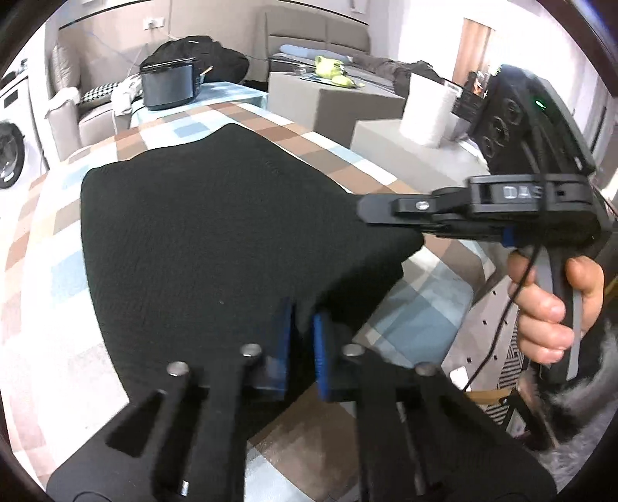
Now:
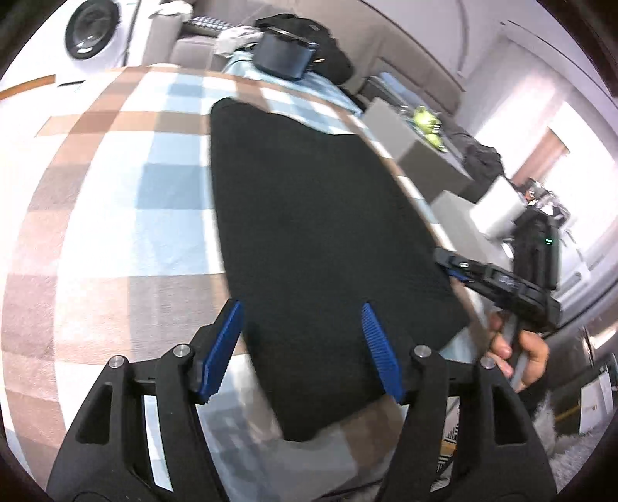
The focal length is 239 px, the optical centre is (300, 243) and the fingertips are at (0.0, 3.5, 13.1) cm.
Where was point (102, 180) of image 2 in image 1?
[32, 296]
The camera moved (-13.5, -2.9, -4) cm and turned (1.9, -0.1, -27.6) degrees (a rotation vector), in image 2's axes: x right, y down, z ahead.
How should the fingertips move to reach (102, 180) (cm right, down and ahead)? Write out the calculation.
Match in image 1: (32, 296)
Lens distortion: too large to triangulate
Depth by eye ~ 19.1 cm
Right of the camera ~ -22.3 cm
Down from the camera ~ -7.0 cm
From the fingertips = (right, down, depth) - fingertips = (-22.3, -7.0, 19.1) - (0.0, 3.5, 13.1) = (-22.3, -10.5, 6.0) cm
Is that point where the fingertips would close? no
